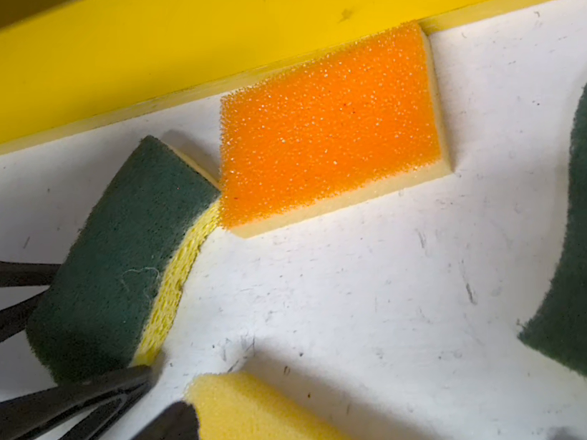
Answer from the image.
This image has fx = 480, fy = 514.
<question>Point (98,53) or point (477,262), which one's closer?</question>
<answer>point (477,262)</answer>
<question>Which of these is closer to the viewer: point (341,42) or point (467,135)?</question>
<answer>point (467,135)</answer>
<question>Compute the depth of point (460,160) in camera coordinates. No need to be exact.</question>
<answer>8 in</answer>
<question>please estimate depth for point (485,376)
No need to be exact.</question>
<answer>7 in</answer>
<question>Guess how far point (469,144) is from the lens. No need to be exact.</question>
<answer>8 in</answer>
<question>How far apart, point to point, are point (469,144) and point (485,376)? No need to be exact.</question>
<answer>4 in</answer>
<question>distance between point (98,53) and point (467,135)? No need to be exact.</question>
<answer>11 in</answer>
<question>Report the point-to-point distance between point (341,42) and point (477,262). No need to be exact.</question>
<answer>5 in</answer>
